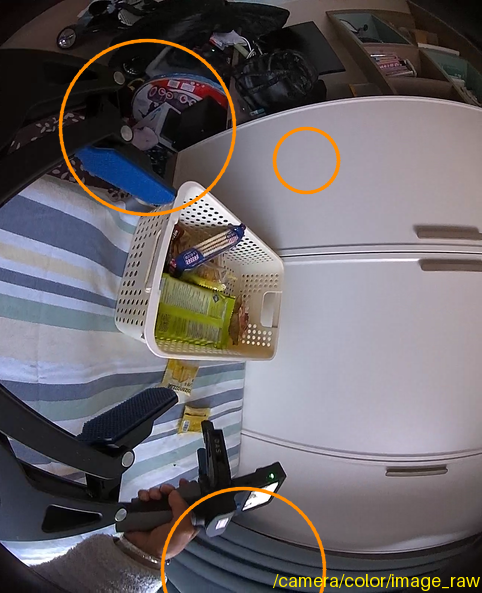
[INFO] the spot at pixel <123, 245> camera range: 0.261m
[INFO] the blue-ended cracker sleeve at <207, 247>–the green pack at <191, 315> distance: 0.088m
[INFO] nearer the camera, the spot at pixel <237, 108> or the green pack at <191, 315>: the green pack at <191, 315>
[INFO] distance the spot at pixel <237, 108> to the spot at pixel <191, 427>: 0.941m
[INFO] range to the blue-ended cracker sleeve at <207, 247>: 0.283m
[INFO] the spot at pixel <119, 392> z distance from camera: 0.250m
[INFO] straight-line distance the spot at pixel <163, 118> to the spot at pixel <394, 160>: 0.802m
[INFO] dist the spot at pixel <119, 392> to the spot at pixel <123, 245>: 0.192m
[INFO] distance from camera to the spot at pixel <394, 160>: 0.340m
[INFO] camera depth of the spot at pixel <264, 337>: 0.423m
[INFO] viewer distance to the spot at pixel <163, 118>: 0.656m
